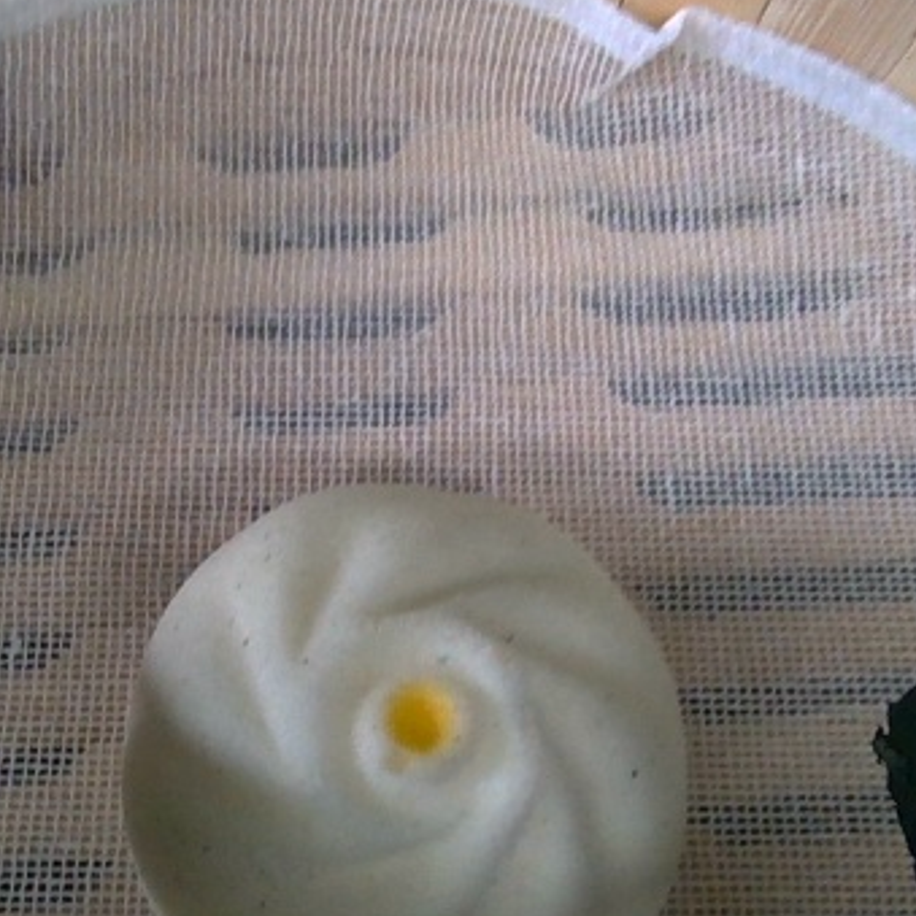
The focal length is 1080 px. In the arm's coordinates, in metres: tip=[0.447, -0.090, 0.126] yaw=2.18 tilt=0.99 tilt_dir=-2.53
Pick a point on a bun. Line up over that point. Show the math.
Bun: pixel (403, 757)
Spot straight below the gripper: (437, 708)
Offset right in the picture ≈ -0.004 m
Offset up in the picture ≈ -0.008 m
Picture right, in the arm's axes = (cos(yaw), sin(yaw)) = (cos(2.18), sin(2.18)) = (-0.572, 0.820)
Picture up, in the arm's axes = (-sin(yaw), cos(yaw)) = (-0.820, -0.572)
Move = offset right × picture right + offset up × picture up = -0.004 × (-0.572, 0.820) + (-0.008) × (-0.820, -0.572) = (0.009, 0.001) m
New position = tip + move = (0.447, -0.090) + (0.009, 0.001) = (0.456, -0.089) m
Distance to move = √(0.009² + 0.001²) = 0.009 m
Lined up already (within 0.02 m)? 0.009 < 0.02, so yes
